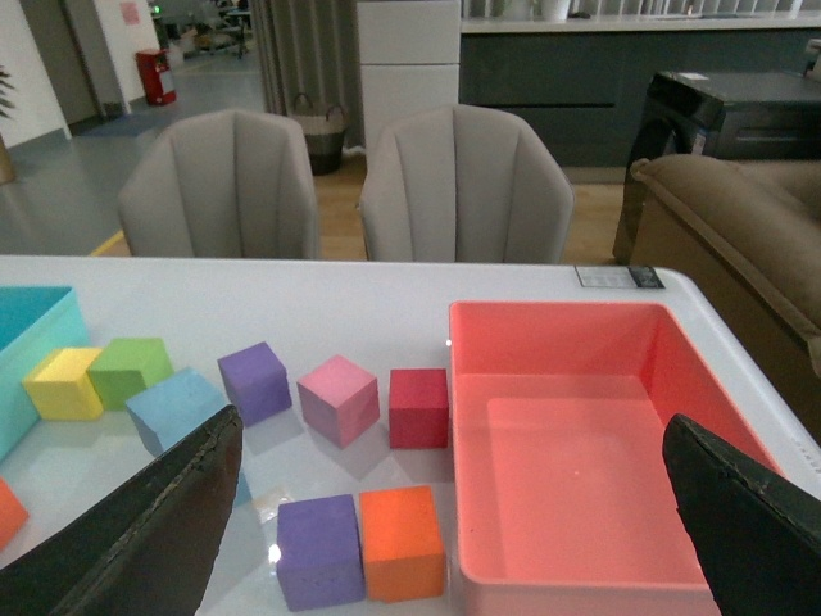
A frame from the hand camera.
### How far from the camera would you say the orange block seen at (403,548) is?
The orange block seen at (403,548) sits about 15.1 inches away.

### If the end effector should aim straight at the orange block seen at (403,548), what in-plane move is needed?
Move 0.6 inches to the left and 10.8 inches down.

